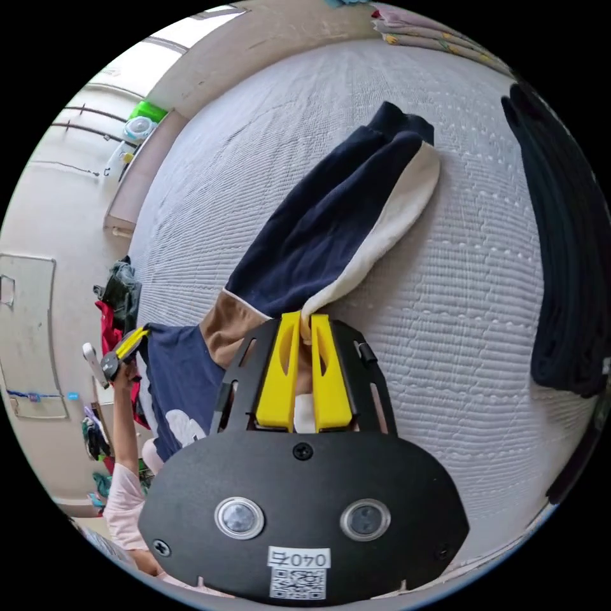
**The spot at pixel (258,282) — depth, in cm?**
19

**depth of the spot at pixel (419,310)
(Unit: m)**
0.13

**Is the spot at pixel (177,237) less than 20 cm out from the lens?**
no

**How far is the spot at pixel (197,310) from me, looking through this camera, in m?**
0.26

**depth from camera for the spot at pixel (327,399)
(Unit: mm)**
66

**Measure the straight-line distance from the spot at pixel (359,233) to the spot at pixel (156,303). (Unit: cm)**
49

